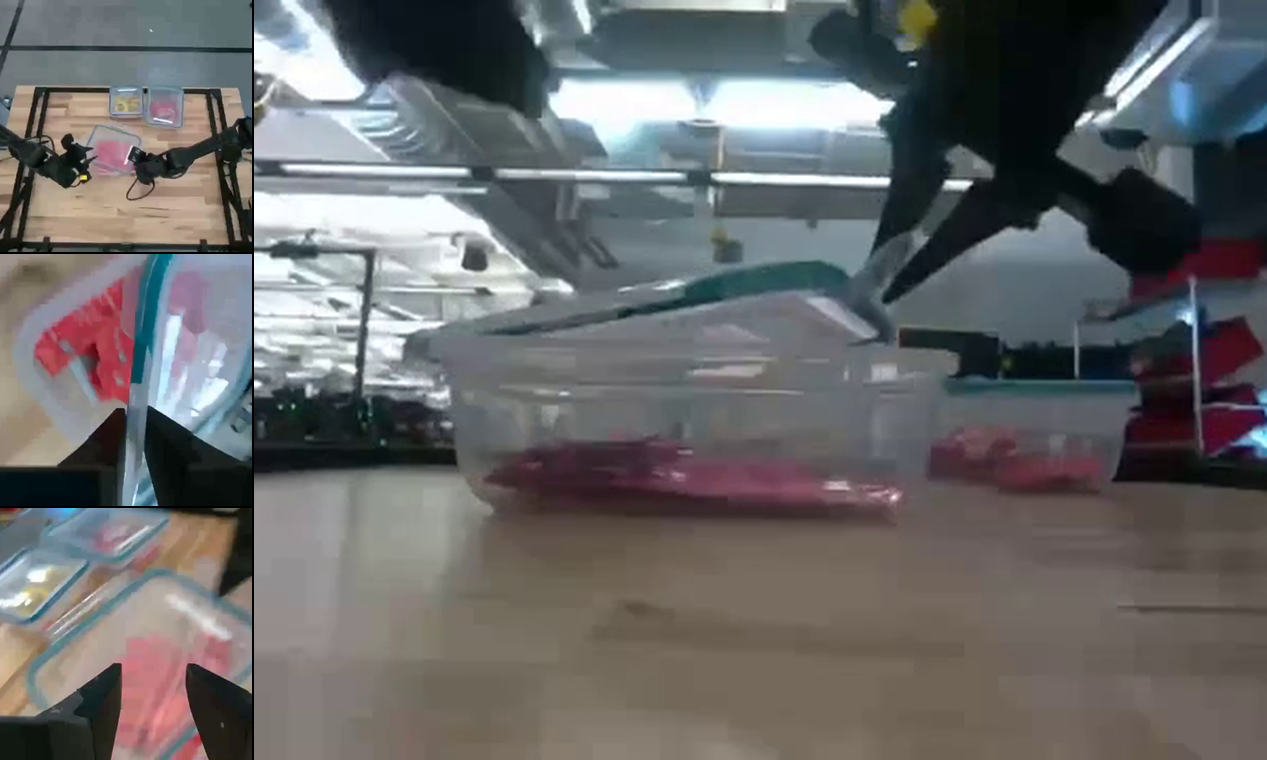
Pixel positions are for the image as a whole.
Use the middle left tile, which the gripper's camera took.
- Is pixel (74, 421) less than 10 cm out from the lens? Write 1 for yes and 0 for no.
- 0
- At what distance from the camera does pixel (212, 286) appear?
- Approximately 26.6 cm
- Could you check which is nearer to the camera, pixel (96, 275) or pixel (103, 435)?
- Pixel (103, 435)
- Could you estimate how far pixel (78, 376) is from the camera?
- Approximately 19.9 cm
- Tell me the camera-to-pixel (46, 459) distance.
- Approximately 21.8 cm
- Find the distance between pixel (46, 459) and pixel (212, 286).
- Approximately 26.1 cm
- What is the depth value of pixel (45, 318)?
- Approximately 15.2 cm
